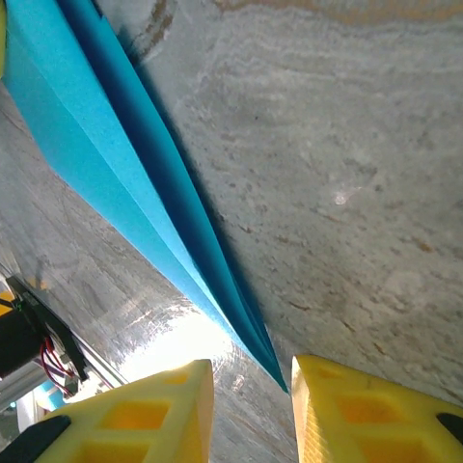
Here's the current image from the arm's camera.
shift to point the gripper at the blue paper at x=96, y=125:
4 cm left, then 5 cm up
